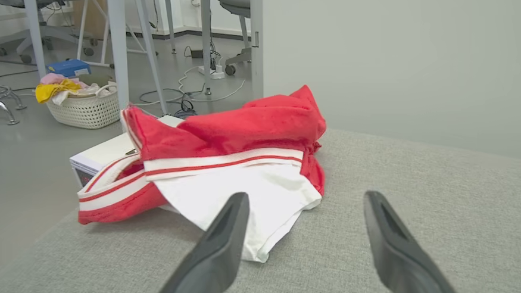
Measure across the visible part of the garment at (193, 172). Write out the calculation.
Physical size: about 22.8 cm
Endpoints: (99, 172), (323, 174)
Apparent size = sqrt((323 - 99)^2 + (174 - 172)^2) = 224 px
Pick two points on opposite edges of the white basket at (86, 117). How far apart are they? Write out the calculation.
Physical size: about 12.8 cm
Endpoints: (81, 97), (89, 129)
Apparent size = sqrt((89 - 81)^2 + (129 - 97)^2) = 33 px
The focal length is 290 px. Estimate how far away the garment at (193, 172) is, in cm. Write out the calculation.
Depth = focal length * physical size / apparent size = 290 * 22.8 / 224 = 29.5 cm
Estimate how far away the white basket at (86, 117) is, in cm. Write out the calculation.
Depth = focal length * physical size / apparent size = 290 * 12.8 / 33 = 112.5 cm
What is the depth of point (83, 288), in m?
0.225
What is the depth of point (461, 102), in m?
0.623
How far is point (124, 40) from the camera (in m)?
0.928
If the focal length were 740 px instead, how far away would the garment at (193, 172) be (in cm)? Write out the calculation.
Depth = focal length * physical size / apparent size = 740 * 22.8 / 224 = 75.3 cm
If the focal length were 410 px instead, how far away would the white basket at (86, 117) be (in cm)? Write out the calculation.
Depth = focal length * physical size / apparent size = 410 * 12.8 / 33 = 159.0 cm
